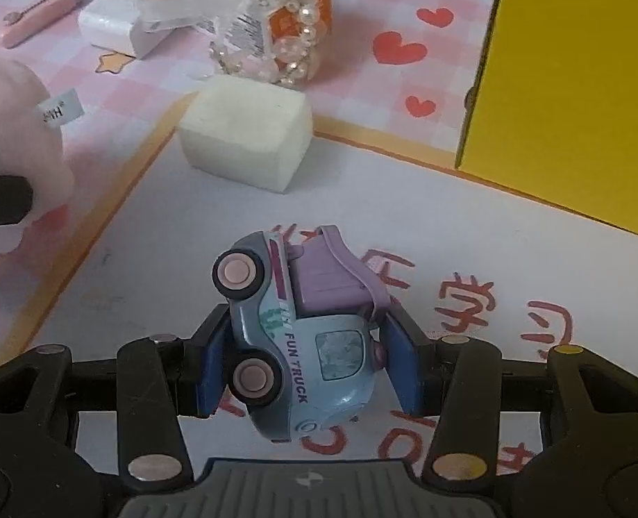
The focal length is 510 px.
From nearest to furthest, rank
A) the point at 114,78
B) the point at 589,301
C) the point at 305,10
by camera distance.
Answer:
the point at 589,301, the point at 305,10, the point at 114,78

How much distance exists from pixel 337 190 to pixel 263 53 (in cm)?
8.7

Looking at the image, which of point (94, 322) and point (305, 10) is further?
point (305, 10)

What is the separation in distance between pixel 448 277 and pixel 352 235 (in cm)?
4.6

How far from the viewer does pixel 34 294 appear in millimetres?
214

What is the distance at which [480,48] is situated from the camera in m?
0.293

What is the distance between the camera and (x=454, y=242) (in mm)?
225

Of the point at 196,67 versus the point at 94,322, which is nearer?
the point at 94,322

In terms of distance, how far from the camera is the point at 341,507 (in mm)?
52

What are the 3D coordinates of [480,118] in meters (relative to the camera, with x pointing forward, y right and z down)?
(0.210, 0.070, -0.059)

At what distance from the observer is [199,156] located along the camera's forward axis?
239mm

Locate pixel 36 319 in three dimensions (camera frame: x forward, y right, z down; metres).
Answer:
(0.208, -0.126, 0.031)

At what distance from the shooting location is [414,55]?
28.9 centimetres

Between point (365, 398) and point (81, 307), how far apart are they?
14.4 cm

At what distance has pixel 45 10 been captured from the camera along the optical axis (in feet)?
1.030

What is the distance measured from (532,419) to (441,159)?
0.431 feet

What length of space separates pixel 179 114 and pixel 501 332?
0.647ft

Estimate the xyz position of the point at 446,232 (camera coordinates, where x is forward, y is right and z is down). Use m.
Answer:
(0.228, 0.057, -0.011)

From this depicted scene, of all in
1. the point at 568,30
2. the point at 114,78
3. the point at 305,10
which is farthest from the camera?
the point at 114,78

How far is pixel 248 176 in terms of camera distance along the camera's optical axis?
0.236 meters

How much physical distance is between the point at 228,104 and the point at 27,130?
9.8 cm

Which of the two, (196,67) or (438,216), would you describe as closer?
(438,216)

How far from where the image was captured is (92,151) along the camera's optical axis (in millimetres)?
257
